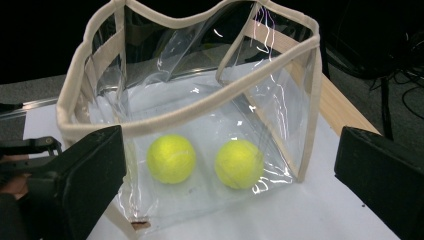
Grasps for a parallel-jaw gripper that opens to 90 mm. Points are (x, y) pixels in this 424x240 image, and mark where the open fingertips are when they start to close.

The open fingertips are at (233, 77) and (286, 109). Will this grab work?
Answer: Yes

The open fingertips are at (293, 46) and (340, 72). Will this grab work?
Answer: No

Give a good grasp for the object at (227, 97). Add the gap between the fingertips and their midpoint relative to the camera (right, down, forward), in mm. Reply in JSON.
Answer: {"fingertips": [[241, 73], [291, 106]], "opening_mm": 54, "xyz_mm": [47, -27, 190]}

